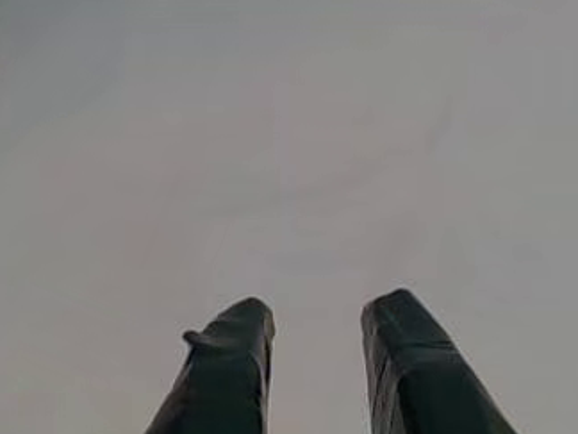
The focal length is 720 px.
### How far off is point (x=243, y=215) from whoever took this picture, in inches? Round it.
22in

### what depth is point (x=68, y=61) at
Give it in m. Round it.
0.79m

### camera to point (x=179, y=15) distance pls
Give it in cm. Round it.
83cm

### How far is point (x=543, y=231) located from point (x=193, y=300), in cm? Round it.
25cm

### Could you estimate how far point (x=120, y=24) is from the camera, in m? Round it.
0.83m

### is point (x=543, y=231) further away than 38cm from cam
yes

